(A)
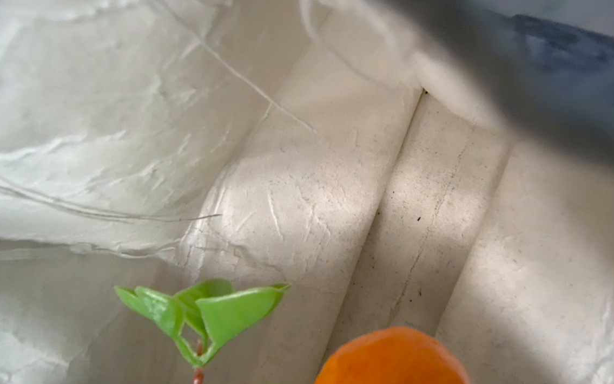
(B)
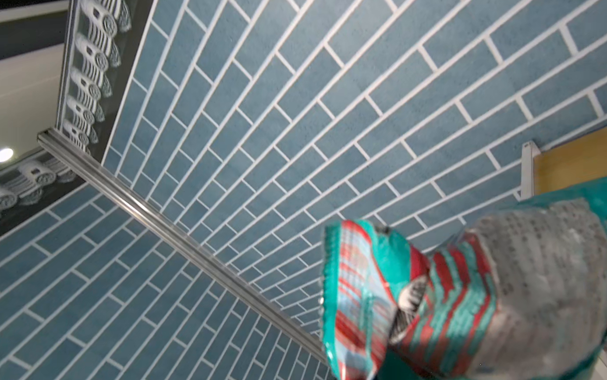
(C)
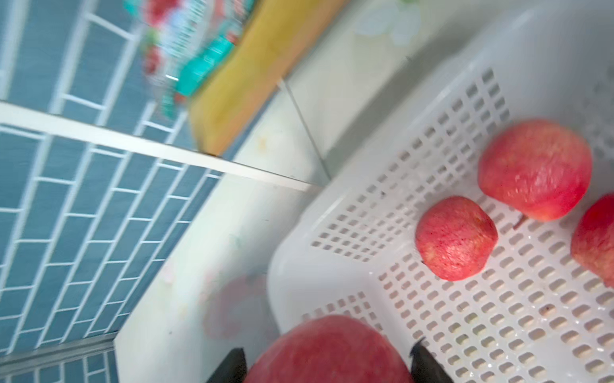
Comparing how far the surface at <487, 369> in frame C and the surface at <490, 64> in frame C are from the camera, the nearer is the surface at <490, 64> in frame C.
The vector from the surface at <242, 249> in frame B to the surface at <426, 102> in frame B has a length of 56.4cm.
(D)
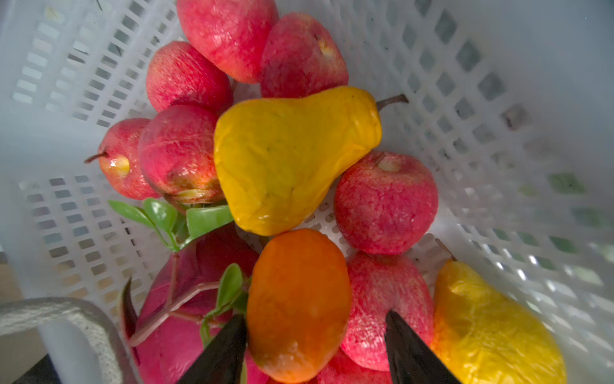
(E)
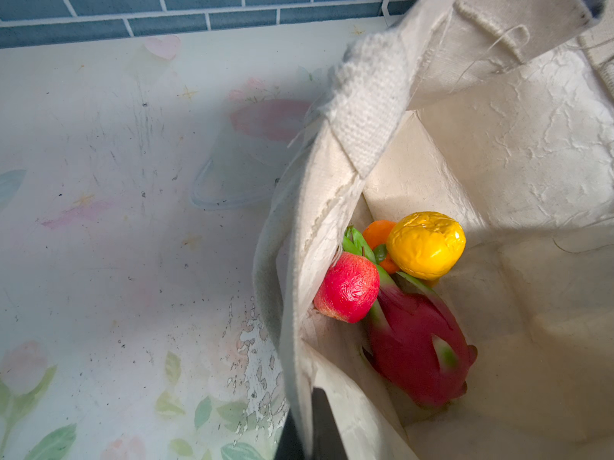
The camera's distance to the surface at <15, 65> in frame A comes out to 7.2cm.
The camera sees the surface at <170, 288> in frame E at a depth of 29.4cm.
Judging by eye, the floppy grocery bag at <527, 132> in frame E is 19.9cm from the camera.
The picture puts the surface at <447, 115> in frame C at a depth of 17.5cm.
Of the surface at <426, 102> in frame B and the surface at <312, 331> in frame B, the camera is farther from the surface at <312, 331> in frame B.
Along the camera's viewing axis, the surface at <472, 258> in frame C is 17.9cm out.
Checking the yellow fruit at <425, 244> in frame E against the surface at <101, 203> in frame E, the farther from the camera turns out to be the surface at <101, 203> in frame E.
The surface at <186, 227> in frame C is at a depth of 59.3cm.
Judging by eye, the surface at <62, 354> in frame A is 18.2cm from the camera.
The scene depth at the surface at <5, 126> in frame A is 8.2cm.
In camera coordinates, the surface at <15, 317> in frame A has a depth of 17.1cm.
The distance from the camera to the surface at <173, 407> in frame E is 25.5cm.
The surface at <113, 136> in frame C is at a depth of 16.7cm.
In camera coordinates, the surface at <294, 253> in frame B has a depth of 71.3cm.
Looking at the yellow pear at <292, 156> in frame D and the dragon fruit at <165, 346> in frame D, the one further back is the dragon fruit.
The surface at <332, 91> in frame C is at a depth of 36.2cm.
